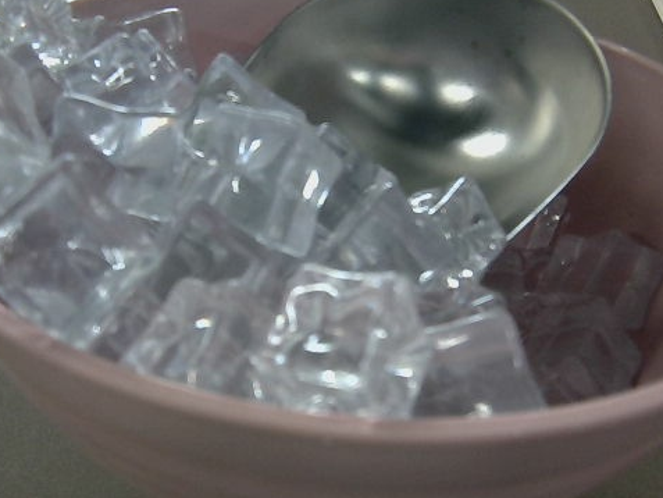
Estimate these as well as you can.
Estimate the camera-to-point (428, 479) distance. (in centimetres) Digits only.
9.1

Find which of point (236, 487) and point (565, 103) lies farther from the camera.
point (565, 103)

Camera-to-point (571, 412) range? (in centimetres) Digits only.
9.2

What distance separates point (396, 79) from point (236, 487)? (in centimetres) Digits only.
14.1

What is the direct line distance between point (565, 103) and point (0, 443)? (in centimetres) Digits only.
19.8

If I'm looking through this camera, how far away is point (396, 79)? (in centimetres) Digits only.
20.2

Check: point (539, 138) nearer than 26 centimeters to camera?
yep

